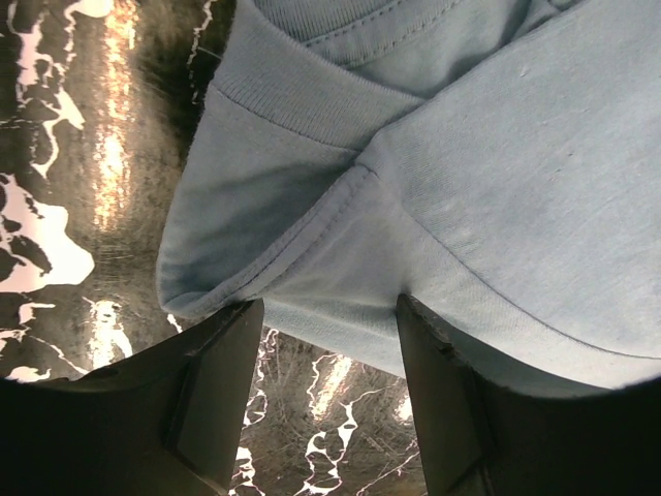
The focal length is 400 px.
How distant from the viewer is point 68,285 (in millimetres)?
133

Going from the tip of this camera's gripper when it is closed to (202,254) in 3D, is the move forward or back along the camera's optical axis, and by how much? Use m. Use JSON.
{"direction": "back", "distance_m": 0.023}

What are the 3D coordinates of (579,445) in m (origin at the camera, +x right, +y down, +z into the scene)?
(0.030, 0.024, 0.048)

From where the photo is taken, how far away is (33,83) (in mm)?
99

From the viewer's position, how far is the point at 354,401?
0.673 ft

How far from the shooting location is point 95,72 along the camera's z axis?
0.100 meters

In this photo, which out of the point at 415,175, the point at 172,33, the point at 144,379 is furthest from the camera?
the point at 415,175

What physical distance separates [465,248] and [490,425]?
0.268 feet

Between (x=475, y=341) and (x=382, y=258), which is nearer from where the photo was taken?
(x=475, y=341)

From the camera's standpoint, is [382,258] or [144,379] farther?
[382,258]

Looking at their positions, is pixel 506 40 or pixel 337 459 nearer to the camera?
pixel 506 40

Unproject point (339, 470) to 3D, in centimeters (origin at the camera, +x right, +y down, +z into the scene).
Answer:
(0.4, 13.4, 24.4)

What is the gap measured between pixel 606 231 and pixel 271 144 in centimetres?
12.9

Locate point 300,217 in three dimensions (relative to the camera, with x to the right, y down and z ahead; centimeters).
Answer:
(-1.0, -1.1, 12.4)

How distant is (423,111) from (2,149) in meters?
0.114

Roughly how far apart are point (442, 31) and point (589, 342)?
149 mm

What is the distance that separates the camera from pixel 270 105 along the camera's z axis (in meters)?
0.105

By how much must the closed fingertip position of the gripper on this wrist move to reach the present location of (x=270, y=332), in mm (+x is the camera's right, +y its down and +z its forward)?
(-23, 14, 16)

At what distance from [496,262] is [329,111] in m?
0.082

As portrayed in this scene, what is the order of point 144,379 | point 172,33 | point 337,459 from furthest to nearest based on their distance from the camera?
point 337,459 → point 172,33 → point 144,379

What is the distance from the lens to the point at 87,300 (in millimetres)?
138

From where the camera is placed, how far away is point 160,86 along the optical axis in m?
0.105

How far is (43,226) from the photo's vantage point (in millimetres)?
120

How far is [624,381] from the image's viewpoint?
20.1 cm

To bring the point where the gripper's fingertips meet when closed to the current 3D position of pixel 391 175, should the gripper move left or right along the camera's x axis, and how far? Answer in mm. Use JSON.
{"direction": "right", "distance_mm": 20}

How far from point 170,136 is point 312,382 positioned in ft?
0.415

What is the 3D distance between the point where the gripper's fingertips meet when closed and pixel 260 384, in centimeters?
6.1
